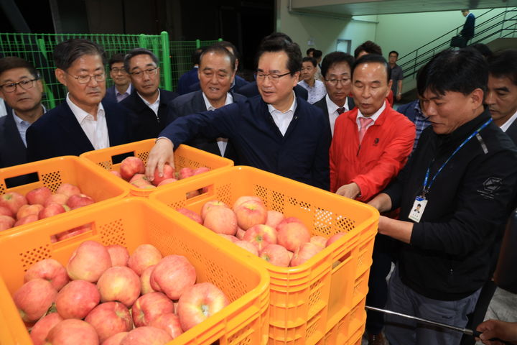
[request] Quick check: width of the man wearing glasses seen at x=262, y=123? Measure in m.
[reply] About 0.52 m
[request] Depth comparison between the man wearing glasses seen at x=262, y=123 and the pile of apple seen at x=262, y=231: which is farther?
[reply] The man wearing glasses
